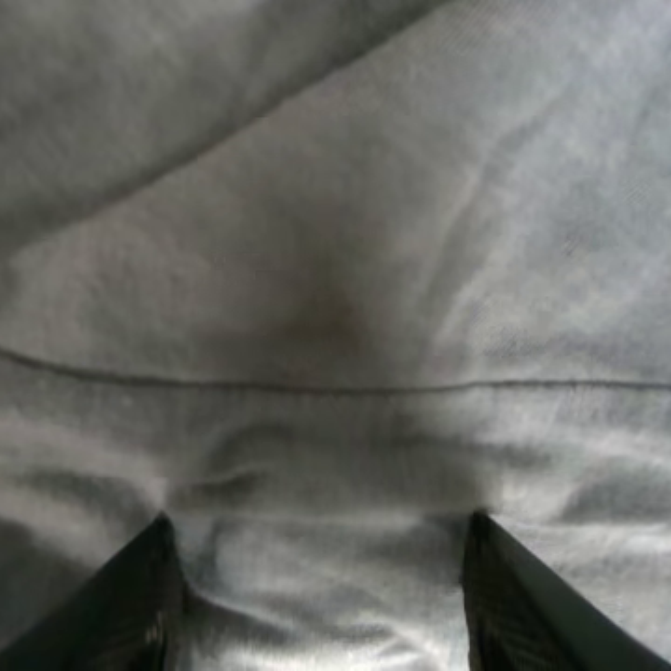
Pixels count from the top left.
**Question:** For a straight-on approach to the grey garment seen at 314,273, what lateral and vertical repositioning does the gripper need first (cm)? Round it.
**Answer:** You'd go 0 cm left and 4 cm up.

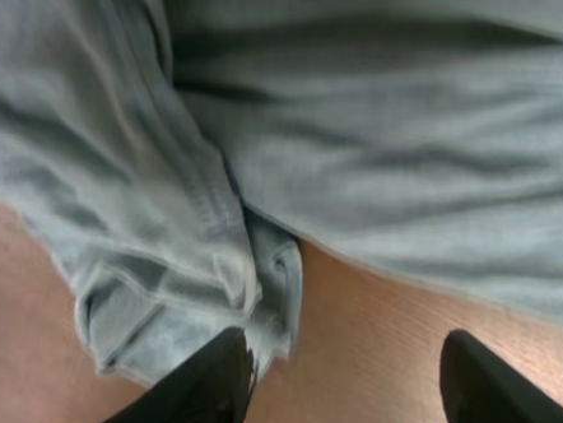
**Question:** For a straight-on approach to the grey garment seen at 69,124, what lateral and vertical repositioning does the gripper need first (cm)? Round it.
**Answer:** You'd go 8 cm left and 4 cm up.

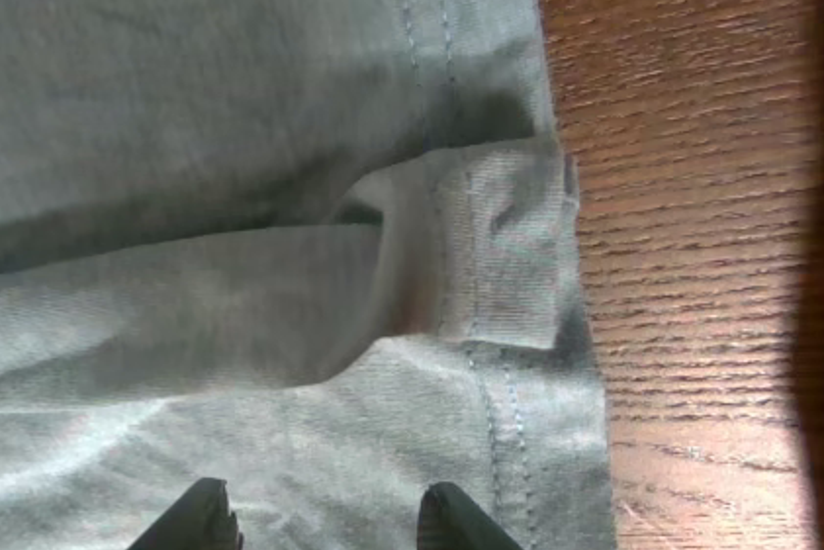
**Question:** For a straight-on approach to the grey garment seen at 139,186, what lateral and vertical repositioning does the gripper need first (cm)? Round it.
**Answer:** You'd go 4 cm left and 4 cm up.

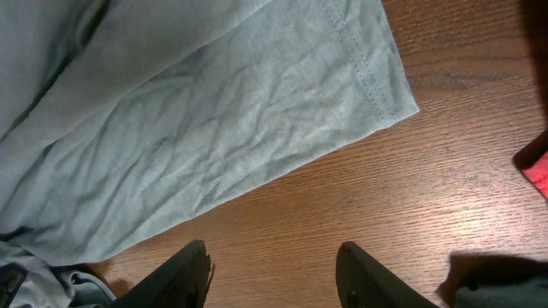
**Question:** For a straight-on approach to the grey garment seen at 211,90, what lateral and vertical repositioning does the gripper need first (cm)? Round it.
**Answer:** You'd go 4 cm left and 3 cm up.

